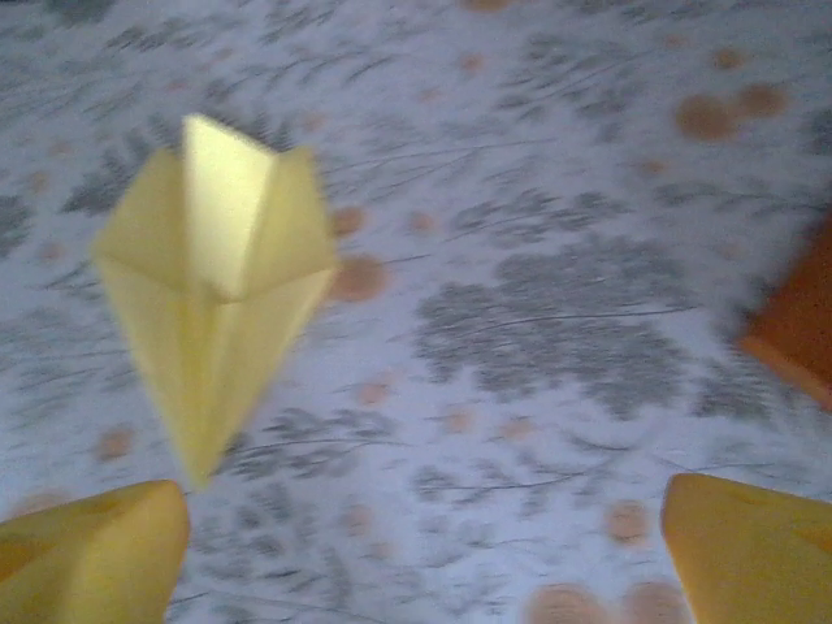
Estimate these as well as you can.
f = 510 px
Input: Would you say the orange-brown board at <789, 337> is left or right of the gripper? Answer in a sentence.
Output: Horizontally, the orange-brown board at <789, 337> is offset from the gripper to the right.
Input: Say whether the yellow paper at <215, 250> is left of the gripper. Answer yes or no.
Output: yes
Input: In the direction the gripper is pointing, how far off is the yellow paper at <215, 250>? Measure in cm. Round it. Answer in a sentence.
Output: To be level with the yellow paper at <215, 250>, the gripper must still advance 21 centimeters.
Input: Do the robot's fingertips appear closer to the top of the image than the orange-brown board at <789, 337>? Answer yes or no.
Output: No.
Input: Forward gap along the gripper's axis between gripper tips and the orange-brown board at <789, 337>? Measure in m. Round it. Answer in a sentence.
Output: Counting only the direction the gripper points, the orange-brown board at <789, 337> is ahead of the jaw tips by 0.15 meters.
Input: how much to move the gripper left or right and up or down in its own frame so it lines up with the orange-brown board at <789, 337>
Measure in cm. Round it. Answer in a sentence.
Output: In the tool frame, pointing the fingers straight at the orange-brown board at <789, 337> calls for a shift of 18 centimeters right and 5 centimeters down.
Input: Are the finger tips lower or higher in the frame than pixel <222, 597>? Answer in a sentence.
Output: In the frame, the finger tips appear higher than pixel <222, 597>.
